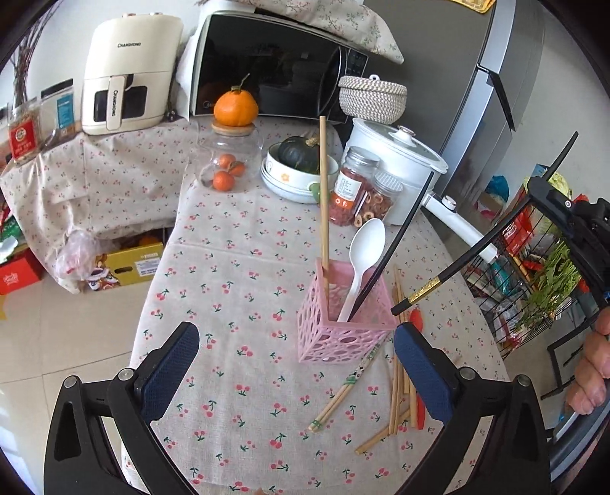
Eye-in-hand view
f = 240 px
lens-to-surface at (354, 231) distance (centimetres)	45.5
measured depth of the surface at (419, 348) (centimetres)	8.2
the surface at (366, 448) compared to the surface at (392, 369), nearer	surface at (366, 448)
excess range of the surface at (475, 222) relative to the surface at (251, 171) (centimetres)	125.6
